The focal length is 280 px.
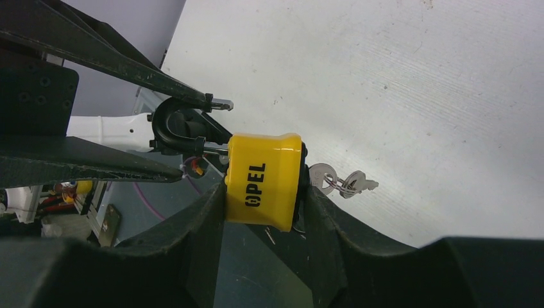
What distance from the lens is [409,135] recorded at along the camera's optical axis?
410mm

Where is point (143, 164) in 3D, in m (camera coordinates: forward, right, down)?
(0.136, -0.062, 0.005)

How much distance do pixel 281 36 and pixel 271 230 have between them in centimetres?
36.9

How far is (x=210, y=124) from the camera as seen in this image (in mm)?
619

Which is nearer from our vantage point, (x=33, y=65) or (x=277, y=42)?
(x=33, y=65)

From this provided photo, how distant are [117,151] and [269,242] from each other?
17.28 inches

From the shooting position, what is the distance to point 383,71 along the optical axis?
1.404ft

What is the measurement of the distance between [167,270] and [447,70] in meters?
0.442

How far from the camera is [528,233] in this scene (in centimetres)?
33.9

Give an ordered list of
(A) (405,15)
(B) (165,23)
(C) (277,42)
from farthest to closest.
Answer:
(B) (165,23), (C) (277,42), (A) (405,15)

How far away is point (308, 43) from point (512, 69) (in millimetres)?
293

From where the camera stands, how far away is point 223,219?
5.34 inches

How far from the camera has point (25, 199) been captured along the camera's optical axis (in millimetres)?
1150

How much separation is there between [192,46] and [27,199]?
1062 millimetres

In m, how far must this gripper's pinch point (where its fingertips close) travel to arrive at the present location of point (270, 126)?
0.400

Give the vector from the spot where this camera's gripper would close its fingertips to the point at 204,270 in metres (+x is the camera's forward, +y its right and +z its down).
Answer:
(-0.053, -0.020, 0.023)

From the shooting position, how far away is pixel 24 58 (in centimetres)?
12.8

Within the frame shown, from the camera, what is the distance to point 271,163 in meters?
0.132

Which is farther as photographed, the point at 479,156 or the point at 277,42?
the point at 277,42

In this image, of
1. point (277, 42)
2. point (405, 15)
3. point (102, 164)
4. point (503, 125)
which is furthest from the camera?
point (277, 42)

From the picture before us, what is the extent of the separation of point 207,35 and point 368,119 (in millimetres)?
416

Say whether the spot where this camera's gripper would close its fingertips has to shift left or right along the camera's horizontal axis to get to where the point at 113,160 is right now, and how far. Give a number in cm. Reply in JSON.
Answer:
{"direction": "left", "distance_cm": 7.0}

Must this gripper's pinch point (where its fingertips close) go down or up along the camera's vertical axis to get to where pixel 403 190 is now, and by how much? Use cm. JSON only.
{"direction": "down", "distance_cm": 3.7}

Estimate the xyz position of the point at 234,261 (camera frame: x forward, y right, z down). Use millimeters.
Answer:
(591, -76, 229)

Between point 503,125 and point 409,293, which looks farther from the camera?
point 503,125

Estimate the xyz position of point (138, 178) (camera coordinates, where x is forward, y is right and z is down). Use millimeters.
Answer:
(132, -62, 12)

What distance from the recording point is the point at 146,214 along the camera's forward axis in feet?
2.509
